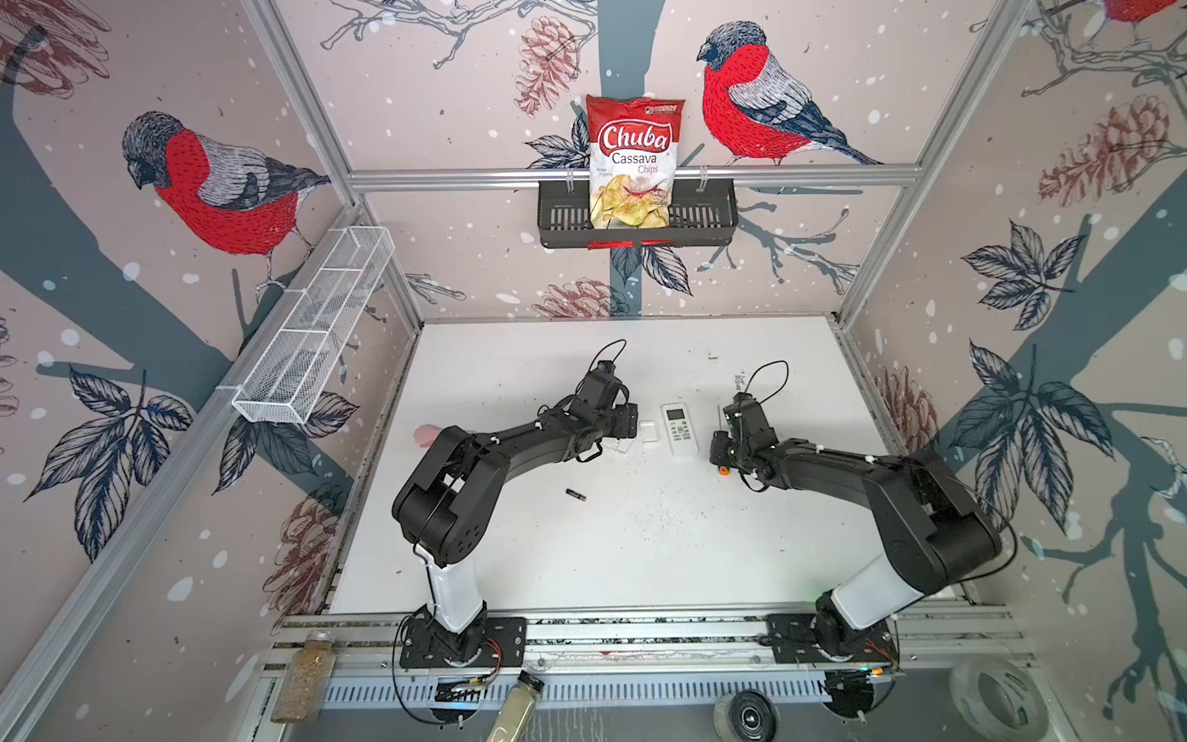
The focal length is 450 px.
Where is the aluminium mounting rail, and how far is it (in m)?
(655, 641), 0.758 m
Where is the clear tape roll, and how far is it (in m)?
(993, 697), 0.712 m
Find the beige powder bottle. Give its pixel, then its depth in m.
(514, 719), 0.650 m
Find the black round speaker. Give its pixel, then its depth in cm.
(742, 715), 59.5 cm
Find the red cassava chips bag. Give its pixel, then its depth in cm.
(633, 141), 84.2 cm
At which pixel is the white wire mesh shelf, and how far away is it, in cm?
(308, 331), 78.5 cm
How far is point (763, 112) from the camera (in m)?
0.886
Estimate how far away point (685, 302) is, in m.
1.251
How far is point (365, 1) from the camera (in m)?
0.741
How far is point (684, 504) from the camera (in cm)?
90.0
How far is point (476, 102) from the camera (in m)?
0.869
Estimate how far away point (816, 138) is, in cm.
91.9
